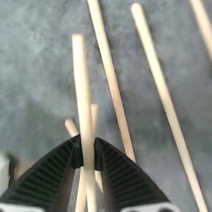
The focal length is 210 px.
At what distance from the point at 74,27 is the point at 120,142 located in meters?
0.09

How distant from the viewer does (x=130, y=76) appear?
14.2 cm

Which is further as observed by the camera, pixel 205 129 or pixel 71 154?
pixel 205 129

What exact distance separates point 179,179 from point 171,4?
121 mm

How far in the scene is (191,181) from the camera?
16.0 centimetres

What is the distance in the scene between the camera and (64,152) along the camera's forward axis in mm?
110

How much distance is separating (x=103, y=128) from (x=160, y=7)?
87 millimetres

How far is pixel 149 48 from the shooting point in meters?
0.14

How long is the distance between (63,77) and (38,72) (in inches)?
0.71

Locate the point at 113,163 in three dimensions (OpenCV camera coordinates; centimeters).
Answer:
(0.4, 2.9, 10.5)

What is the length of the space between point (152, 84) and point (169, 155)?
5.4 cm

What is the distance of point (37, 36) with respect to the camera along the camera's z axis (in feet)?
0.47

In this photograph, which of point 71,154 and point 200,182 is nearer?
point 71,154

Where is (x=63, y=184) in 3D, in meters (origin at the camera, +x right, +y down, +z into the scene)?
(-0.018, 0.033, 0.090)

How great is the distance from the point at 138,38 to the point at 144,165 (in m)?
0.09

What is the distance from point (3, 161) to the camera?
0.545ft

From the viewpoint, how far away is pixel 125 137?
0.15 metres

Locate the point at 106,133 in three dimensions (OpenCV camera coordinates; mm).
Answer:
(0, 20, 156)

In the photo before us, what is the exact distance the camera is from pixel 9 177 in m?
0.17

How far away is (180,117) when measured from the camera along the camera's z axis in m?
0.15
